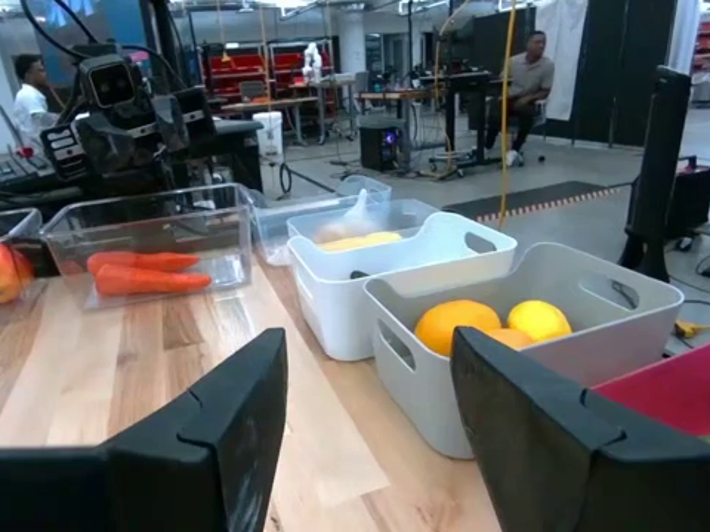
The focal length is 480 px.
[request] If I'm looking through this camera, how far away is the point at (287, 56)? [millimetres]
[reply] Somewhere near 4930 millimetres.
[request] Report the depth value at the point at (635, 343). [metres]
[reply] It's 0.323 metres away.
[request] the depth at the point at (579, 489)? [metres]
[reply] It's roughly 0.063 metres from the lens.
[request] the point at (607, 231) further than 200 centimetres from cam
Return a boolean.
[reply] true
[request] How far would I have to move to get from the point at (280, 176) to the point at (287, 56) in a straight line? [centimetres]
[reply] roughly 135.4 centimetres
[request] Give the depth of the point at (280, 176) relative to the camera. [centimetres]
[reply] 456.2 centimetres, roughly.
